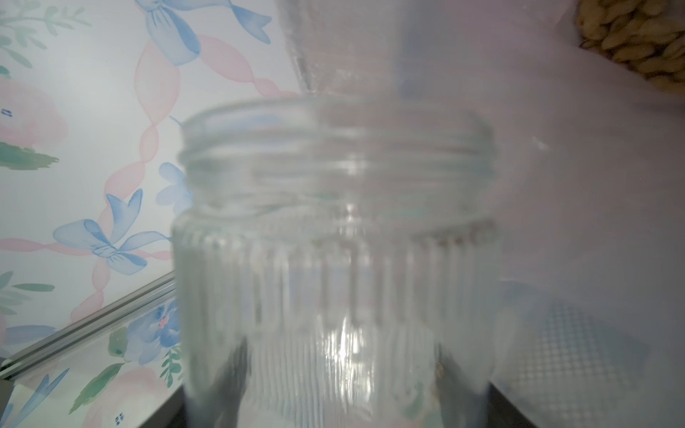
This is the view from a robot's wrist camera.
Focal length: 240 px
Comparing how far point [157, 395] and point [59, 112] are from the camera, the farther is point [157, 395].
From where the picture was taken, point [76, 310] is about 18.5 in away.
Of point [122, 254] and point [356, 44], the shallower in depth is point [356, 44].
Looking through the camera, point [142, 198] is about 16.5 in away.
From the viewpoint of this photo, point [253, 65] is 15.2 in away.
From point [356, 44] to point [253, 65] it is 11.6 in.
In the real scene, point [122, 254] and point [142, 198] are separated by 4.9 in, point to point.
